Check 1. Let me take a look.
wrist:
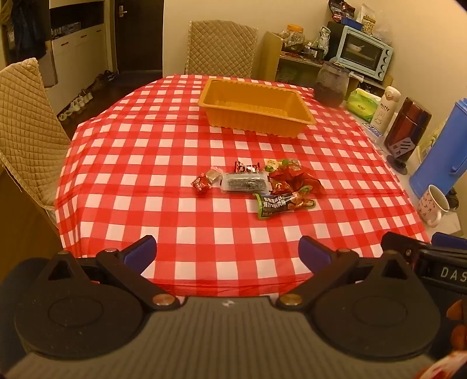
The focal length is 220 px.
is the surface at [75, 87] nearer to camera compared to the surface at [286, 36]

No.

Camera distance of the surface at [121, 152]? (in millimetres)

420 millimeters.

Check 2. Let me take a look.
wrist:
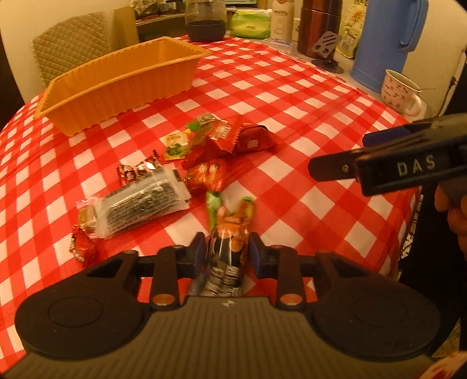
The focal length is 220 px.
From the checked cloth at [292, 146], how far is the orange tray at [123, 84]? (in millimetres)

235 millimeters.

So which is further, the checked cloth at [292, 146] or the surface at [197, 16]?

The surface at [197, 16].

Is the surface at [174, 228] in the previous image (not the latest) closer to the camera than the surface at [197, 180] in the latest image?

No.

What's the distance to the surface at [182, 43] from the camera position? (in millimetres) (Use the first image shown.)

1315 millimeters.

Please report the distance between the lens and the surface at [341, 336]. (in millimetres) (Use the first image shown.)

40 millimeters.

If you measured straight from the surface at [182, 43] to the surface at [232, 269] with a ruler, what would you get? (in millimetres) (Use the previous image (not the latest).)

1568 millimeters.

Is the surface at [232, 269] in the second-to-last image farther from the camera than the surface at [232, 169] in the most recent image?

Yes.

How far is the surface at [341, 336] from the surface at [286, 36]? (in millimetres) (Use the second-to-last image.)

1559 millimeters.

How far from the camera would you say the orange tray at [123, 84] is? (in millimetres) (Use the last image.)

248 millimeters.

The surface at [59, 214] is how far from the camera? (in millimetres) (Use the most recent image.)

183 millimeters.

